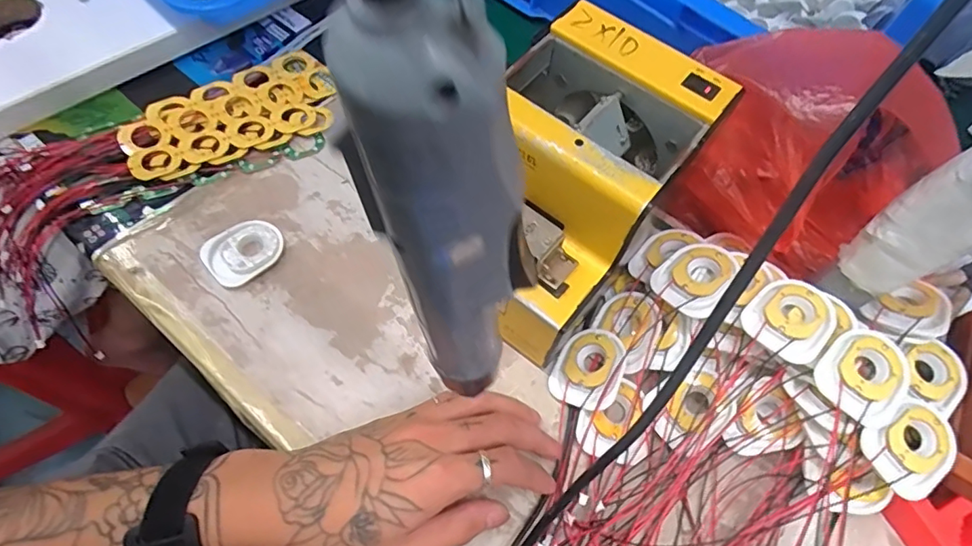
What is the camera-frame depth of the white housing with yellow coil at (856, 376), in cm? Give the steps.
Opposite edges: (829, 347), (898, 404)
True size across the view ≈ 5.7 cm
Size in pixels = √((898 − 829)² + (404 − 347)²) = 89 px
Focal length ≈ 530 px
Depth = focal length × true size ÷ size in pixels = 530 × 5.7 ÷ 89 = 33.9 cm
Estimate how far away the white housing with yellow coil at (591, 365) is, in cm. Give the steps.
Opposite edges: (600, 329), (574, 406)
True size across the view ≈ 5.8 cm
Size in pixels = √((600 − 574)² + (406 − 329)²) = 81 px
Depth = focal length × true size ÷ size in pixels = 530 × 5.8 ÷ 81 = 38.0 cm
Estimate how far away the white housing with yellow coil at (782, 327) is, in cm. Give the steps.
Opposite edges: (757, 294), (826, 343)
True size across the view ≈ 5.6 cm
Size in pixels = √((826 − 757)² + (343 − 294)²) = 85 px
Depth = focal length × true size ÷ size in pixels = 530 × 5.6 ÷ 85 = 34.9 cm
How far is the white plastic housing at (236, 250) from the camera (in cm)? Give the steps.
Opposite edges: (209, 273), (279, 229)
True size across the view ≈ 6.4 cm
Size in pixels = √((279 − 209)² + (273 − 229)²) = 83 px
Depth = focal length × true size ÷ size in pixels = 530 × 6.4 ÷ 83 = 40.9 cm
